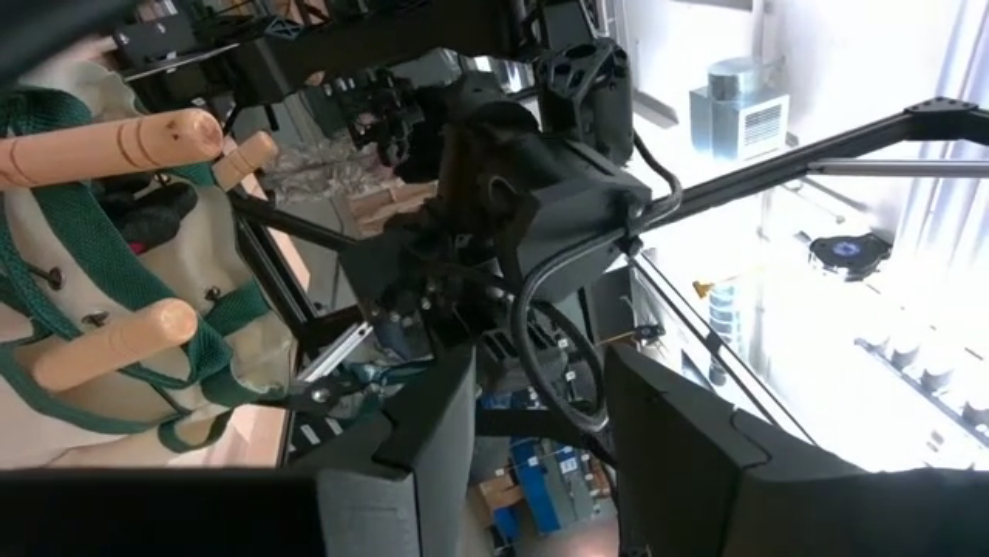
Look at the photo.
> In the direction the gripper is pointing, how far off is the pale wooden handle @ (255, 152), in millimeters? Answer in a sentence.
The remaining forward travel before the fingers are even with the pale wooden handle @ (255, 152) is 236mm.
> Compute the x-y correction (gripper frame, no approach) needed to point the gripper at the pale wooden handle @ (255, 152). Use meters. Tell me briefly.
Shift 0.169m to the left and 0.025m up.
